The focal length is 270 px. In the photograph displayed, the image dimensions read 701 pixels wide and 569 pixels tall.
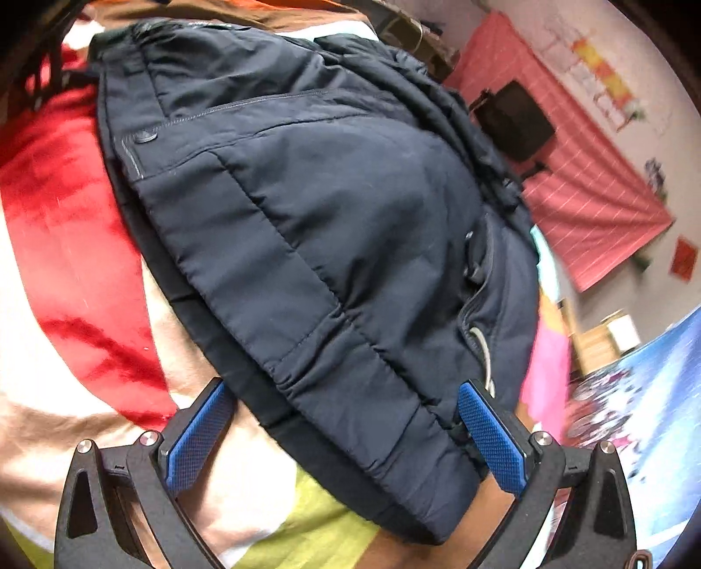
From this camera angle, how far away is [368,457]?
3.00 inches

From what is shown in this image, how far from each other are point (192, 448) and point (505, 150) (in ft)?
6.11

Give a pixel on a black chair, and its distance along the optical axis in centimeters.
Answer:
(517, 121), 108.7 centimeters

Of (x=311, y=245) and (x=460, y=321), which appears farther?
(x=460, y=321)

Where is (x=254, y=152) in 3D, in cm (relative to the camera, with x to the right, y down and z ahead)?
(-4.1, -6.6, 10.0)

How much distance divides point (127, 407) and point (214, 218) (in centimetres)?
8.0

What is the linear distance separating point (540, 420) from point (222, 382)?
27.9 cm

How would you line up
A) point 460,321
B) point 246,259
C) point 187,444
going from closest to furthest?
point 187,444
point 246,259
point 460,321

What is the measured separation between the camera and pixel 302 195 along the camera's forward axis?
0.327 feet

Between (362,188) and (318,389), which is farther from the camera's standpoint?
(362,188)

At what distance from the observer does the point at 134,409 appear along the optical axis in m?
0.07

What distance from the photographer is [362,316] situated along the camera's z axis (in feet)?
0.32

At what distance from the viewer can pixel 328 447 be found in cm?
8.7

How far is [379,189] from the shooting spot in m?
0.11

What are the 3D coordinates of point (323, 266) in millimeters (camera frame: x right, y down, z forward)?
(-9, -13, 94)

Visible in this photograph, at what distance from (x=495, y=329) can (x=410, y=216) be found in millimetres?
89

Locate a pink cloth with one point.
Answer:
(587, 184)

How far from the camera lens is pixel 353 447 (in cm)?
7.6

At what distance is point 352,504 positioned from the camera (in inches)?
3.35
